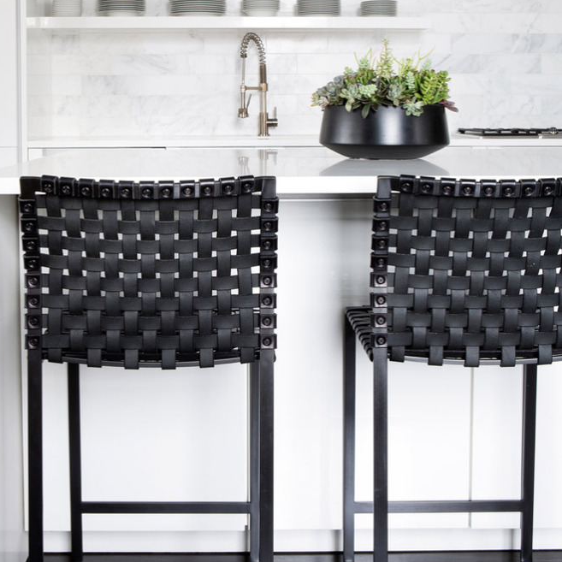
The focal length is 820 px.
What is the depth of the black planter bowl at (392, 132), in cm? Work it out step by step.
Edges: (319, 133), (448, 132)
Actual size: about 30.8 cm
Size in pixels = sqrt((448 - 319)^2 + (133 - 132)^2) = 129 px
Depth = focal length * actual size / size in pixels = 820 * 30.8 / 129 = 195.8 cm
